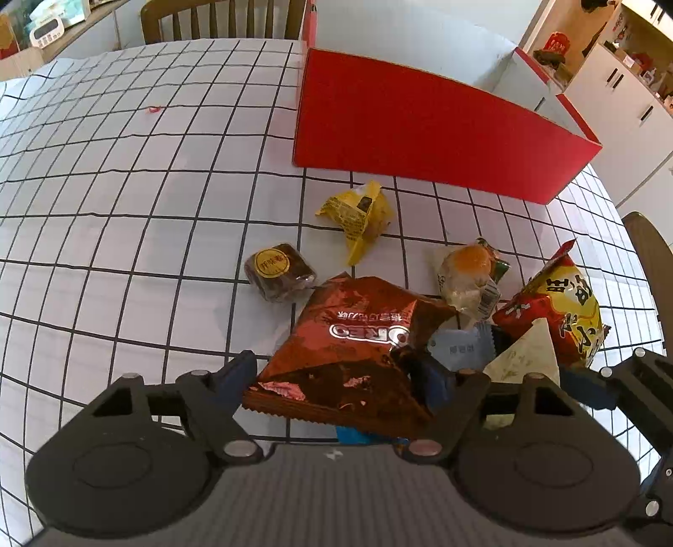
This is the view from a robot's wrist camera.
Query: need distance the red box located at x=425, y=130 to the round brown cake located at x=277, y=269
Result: About 14.7 cm
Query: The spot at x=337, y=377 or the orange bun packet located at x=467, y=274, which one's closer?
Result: The spot at x=337, y=377
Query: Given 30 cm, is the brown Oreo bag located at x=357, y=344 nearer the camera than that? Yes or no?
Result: Yes
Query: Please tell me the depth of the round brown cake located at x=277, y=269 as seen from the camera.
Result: About 17.5 cm
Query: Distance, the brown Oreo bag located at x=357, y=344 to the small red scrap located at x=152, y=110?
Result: About 31.1 cm
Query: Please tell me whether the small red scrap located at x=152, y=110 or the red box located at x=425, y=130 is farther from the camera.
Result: The small red scrap
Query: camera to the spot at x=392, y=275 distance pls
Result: About 21.9 cm
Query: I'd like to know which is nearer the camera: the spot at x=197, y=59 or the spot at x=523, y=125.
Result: The spot at x=523, y=125
